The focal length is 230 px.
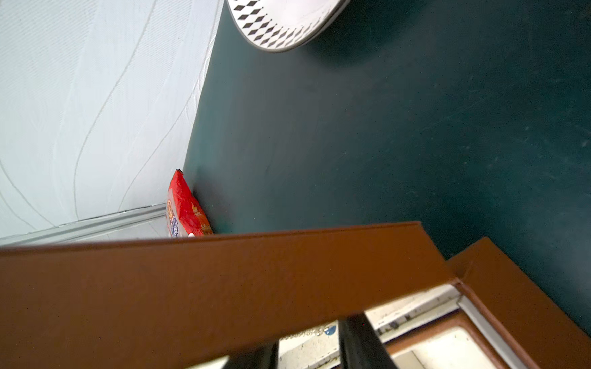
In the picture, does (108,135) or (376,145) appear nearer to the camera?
(376,145)

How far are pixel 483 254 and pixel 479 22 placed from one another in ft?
0.398

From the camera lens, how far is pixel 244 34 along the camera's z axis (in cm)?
22.4

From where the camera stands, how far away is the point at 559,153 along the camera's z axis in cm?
10.7

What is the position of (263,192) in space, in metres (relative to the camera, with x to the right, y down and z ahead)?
(-0.044, 0.010, 0.321)

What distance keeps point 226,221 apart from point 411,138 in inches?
14.15

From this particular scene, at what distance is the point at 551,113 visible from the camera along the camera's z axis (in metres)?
0.107

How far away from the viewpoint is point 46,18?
0.281m

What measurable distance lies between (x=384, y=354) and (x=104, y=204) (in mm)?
737

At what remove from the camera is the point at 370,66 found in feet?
0.574

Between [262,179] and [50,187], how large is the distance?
480mm

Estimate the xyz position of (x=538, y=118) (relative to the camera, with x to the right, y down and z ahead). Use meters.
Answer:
(0.125, -0.032, 0.110)

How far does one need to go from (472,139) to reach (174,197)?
0.531 meters

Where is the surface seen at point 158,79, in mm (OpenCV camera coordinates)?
(-239, -173, 401)

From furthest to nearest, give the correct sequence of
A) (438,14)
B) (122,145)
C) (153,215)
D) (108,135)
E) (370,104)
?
(153,215)
(122,145)
(108,135)
(370,104)
(438,14)

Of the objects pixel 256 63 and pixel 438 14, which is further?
pixel 256 63

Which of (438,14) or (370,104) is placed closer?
(438,14)

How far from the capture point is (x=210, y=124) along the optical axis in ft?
1.407

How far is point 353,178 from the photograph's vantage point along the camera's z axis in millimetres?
202

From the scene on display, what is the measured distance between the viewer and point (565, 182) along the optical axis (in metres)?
0.107

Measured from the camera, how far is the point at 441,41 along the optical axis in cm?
13.7

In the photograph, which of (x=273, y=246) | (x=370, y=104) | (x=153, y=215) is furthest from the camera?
(x=153, y=215)

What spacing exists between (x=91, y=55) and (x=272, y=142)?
0.294 metres
